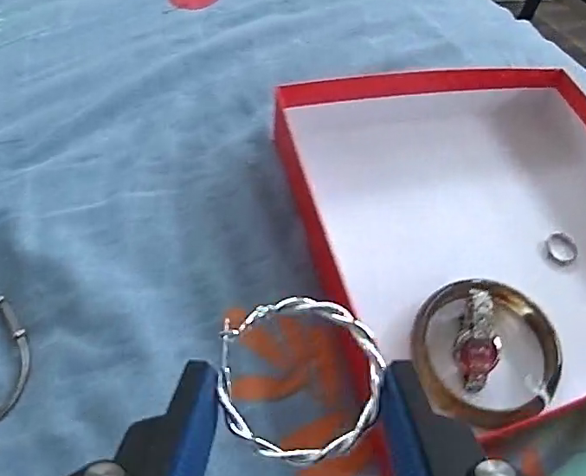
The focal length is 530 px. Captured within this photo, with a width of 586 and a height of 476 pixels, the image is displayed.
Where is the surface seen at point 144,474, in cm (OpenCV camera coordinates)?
(-2.5, 3.9, 7.9)

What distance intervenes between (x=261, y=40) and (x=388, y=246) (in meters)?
0.204

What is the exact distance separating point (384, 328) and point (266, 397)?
0.065m

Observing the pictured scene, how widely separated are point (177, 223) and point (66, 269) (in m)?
0.062

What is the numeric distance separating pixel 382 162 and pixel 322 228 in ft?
0.312

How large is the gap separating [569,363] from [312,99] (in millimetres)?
198

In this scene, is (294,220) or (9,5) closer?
(294,220)

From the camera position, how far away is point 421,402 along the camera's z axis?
0.330 ft

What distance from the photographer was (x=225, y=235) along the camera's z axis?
10.38 inches

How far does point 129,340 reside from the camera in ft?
0.710

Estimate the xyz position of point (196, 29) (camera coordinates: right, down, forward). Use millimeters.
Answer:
(-77, -164, 393)

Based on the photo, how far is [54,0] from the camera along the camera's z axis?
0.428m

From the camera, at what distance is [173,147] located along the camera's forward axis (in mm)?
303

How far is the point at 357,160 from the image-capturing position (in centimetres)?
30.3

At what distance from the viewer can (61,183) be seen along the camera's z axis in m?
0.275

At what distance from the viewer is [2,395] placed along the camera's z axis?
19.9 centimetres

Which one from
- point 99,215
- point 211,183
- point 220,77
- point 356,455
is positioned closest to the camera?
point 356,455

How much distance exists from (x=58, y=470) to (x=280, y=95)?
0.212m

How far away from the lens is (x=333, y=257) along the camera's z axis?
21.9 cm

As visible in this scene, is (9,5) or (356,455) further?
(9,5)

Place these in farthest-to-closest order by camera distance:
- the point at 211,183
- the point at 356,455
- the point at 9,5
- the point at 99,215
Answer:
the point at 9,5
the point at 211,183
the point at 99,215
the point at 356,455

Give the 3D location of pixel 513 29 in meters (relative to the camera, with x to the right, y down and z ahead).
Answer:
(0.209, -0.198, 0.447)

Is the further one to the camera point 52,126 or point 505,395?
point 52,126
